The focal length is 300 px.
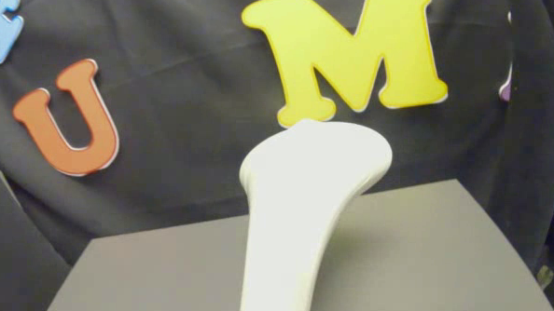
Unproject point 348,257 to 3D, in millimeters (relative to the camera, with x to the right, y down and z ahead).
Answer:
(66, 105, 254)

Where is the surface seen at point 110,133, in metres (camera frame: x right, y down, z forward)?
(-0.396, -0.078, 0.646)

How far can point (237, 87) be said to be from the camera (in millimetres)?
595

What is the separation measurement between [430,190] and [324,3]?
1.391 feet

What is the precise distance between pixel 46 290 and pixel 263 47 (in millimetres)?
898

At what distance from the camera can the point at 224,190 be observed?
719 millimetres

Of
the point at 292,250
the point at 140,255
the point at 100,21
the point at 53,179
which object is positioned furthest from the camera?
the point at 53,179

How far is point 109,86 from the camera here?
0.586 metres

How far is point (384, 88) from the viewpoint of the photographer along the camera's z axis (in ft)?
1.831

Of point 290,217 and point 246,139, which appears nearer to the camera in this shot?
point 290,217

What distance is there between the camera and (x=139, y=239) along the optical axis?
355 mm

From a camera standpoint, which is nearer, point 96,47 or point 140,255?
point 140,255

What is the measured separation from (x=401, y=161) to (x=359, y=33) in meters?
0.327

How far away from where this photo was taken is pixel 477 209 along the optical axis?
27.5 centimetres

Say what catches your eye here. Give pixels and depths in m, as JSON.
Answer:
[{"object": "black cloth wall", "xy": [191, 47], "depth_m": 0.553}, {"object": "grey tabletop", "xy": [435, 290], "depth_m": 0.191}, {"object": "white garment steamer", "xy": [289, 243], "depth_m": 0.138}]

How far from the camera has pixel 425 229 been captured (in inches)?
10.49

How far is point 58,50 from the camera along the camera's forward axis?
518 millimetres

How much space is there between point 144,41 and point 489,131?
78.3 cm
